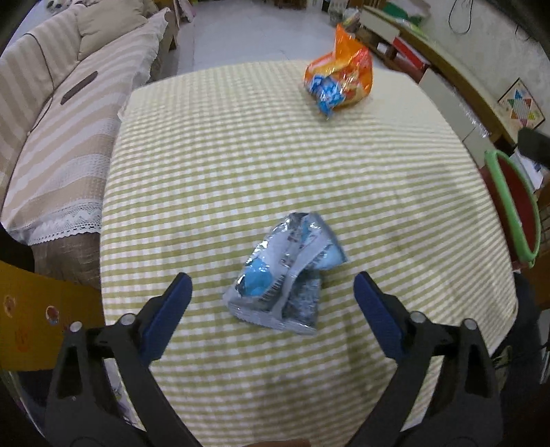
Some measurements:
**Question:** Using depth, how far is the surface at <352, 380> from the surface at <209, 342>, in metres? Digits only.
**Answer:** 0.120

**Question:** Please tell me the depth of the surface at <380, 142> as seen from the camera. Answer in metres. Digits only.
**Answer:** 0.218

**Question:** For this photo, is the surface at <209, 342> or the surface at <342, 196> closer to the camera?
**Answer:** surface at <209, 342>

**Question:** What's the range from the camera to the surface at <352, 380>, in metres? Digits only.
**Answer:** 0.125

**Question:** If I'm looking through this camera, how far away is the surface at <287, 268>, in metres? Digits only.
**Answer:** 0.123

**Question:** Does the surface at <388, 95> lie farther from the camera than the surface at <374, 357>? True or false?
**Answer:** true

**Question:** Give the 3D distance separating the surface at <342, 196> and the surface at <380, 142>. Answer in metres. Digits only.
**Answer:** 0.100

